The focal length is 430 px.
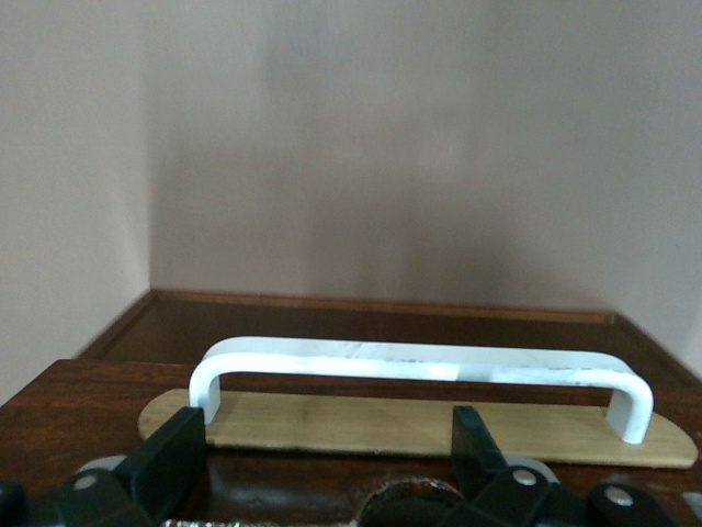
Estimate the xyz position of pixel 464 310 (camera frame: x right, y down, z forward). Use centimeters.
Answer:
(8.0, 3.0, 30.8)

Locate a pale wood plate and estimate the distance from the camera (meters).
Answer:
[439,424], 0.162 meters

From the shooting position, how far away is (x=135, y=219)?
289 mm

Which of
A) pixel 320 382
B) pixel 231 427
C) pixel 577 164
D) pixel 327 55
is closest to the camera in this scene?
pixel 231 427

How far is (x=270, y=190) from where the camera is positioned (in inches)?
11.11

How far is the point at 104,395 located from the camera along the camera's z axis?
18.1cm

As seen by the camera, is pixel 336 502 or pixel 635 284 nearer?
pixel 336 502

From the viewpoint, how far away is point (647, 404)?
14.9 centimetres

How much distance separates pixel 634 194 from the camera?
11.00 inches

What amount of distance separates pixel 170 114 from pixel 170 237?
8.2 cm

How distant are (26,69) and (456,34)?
0.842 feet

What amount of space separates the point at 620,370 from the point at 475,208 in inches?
6.23

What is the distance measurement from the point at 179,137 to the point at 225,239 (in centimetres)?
7.2

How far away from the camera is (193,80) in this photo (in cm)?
25.7

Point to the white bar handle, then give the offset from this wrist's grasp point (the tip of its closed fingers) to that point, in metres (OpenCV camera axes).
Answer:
(416, 362), offset (0.031, -0.031, -0.025)

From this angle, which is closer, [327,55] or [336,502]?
[336,502]

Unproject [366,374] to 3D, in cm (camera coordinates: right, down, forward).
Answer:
(0.4, 3.5, 13.9)

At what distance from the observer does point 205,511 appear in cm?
13.1

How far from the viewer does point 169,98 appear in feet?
0.856
